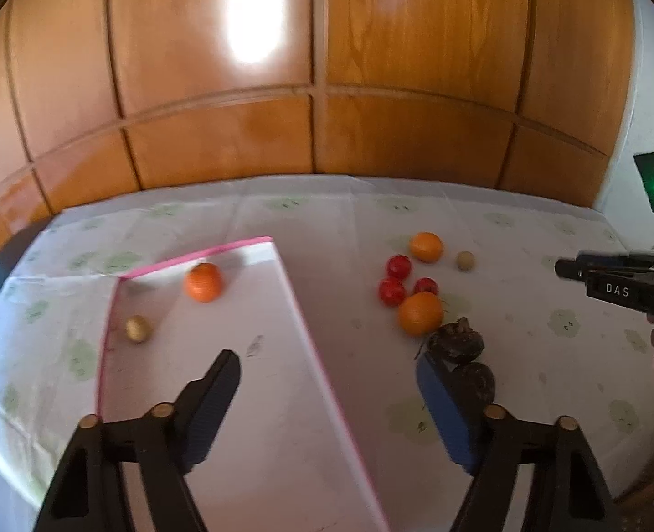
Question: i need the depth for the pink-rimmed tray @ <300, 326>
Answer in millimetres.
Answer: 226

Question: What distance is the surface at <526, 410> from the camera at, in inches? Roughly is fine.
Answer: 7

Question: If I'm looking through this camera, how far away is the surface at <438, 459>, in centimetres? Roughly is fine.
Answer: 16

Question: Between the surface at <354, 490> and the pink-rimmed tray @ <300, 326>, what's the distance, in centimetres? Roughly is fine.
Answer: 14

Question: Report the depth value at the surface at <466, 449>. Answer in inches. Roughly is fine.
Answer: 2

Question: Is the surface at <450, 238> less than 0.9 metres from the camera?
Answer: Yes.

